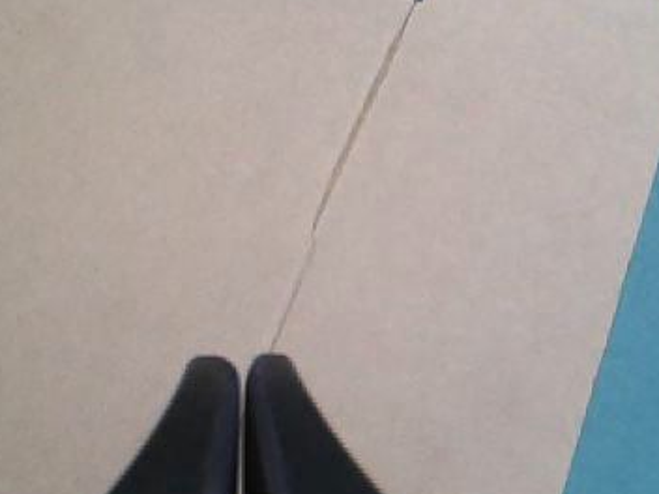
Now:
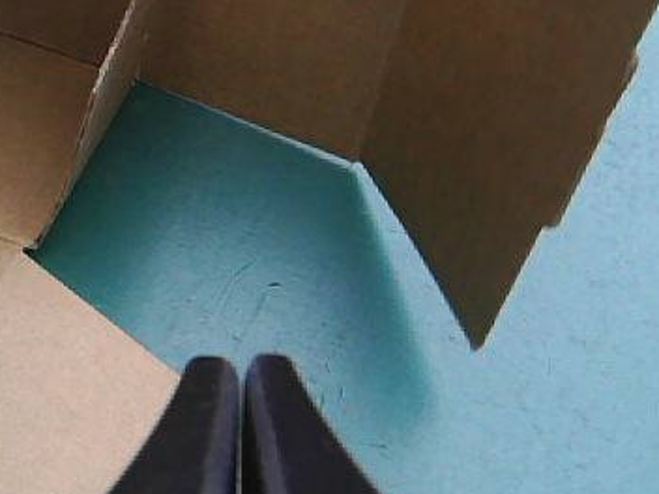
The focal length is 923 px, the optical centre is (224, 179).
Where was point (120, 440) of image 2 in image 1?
hidden
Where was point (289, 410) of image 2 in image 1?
on the gripper
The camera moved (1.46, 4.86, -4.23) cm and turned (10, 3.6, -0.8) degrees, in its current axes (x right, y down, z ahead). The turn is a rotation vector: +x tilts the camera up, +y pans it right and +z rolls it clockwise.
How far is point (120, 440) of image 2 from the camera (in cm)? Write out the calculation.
In image 1: hidden, so can't triangulate
Estimated depth ≈ 30.1 cm
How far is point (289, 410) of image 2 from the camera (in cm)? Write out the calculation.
In image 1: it moves with the camera, so can't triangulate
Estimated depth ≈ 10.1 cm
